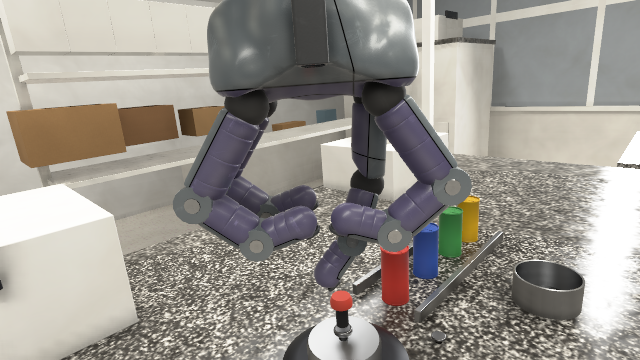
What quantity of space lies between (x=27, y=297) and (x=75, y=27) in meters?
1.775

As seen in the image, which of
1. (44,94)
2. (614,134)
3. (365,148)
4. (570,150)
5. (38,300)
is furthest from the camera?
(570,150)

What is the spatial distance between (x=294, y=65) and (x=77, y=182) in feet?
6.944

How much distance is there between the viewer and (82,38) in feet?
6.085

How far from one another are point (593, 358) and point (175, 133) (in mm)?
2368

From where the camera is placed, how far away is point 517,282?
2.142 feet

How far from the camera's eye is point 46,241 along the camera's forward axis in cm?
56.8

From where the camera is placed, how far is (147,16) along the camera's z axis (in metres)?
2.062

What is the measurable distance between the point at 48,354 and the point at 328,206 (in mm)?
841

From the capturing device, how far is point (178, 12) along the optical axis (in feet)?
7.163

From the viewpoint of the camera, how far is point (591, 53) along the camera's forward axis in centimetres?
398.0

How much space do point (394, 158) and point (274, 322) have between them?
2.429 ft

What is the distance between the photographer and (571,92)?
164.92 inches

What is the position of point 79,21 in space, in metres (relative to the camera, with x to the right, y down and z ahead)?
(-1.230, -0.811, 1.836)

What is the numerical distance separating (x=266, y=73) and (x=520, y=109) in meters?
5.132

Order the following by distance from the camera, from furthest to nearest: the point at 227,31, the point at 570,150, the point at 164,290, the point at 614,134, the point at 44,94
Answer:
the point at 570,150
the point at 614,134
the point at 44,94
the point at 164,290
the point at 227,31

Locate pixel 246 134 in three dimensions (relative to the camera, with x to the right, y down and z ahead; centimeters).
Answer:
(-3.8, -2.3, 18.4)

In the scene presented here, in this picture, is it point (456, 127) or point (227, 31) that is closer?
point (227, 31)

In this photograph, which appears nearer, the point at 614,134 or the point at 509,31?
the point at 614,134

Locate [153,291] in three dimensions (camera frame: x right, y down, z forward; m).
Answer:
(-0.368, 0.247, 0.794)

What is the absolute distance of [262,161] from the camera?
442.0 cm

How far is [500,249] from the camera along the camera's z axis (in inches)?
34.16

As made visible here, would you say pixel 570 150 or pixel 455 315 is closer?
pixel 455 315
